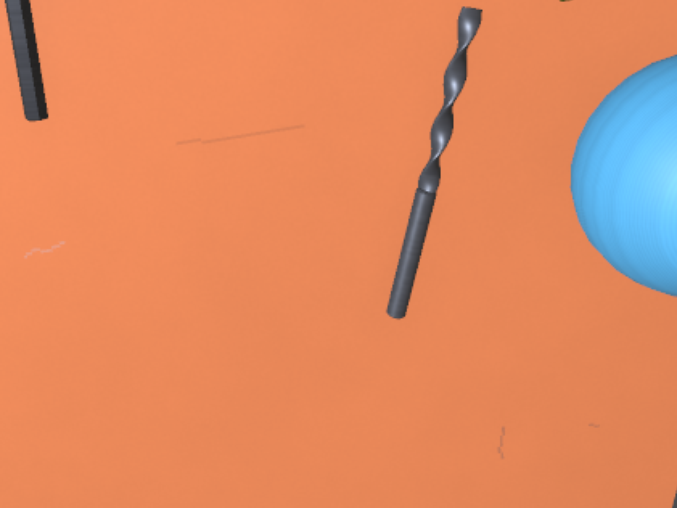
**Question:** What's the depth of the spot at pixel (x=124, y=274) in this frame?
**Answer:** 15.7 centimeters

**Question:** If you stretched a string from the spot at pixel (x=594, y=312) straight to the spot at pixel (x=365, y=76), how long would it be?
**Answer:** 7.4 centimeters

**Question:** From this vantage point, how far off is the spot at pixel (x=365, y=76)?
**Answer:** 14.4 centimeters

